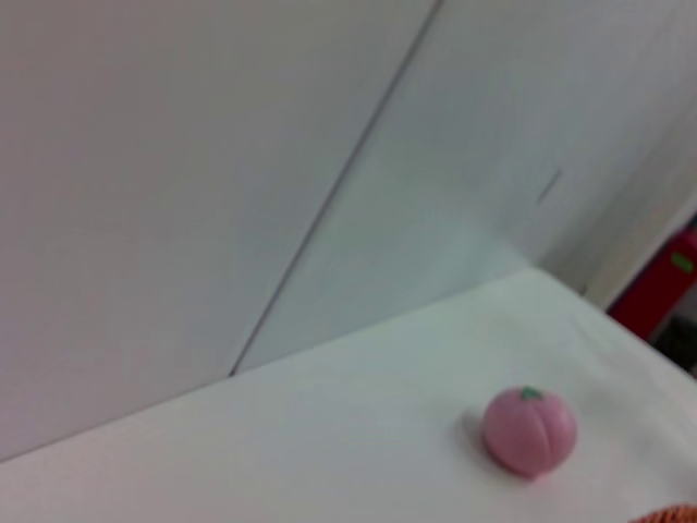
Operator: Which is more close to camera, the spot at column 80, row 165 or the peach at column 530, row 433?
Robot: The spot at column 80, row 165
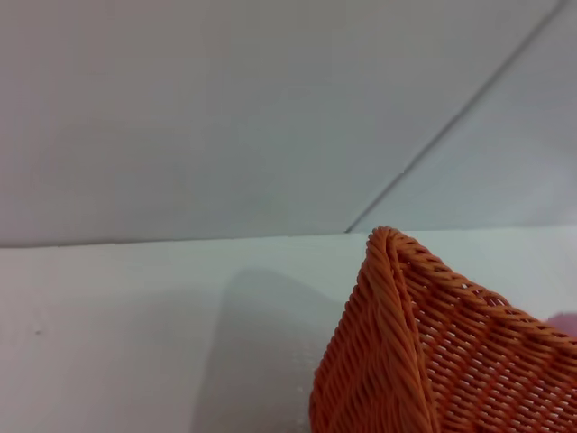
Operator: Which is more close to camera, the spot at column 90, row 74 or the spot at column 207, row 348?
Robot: The spot at column 90, row 74
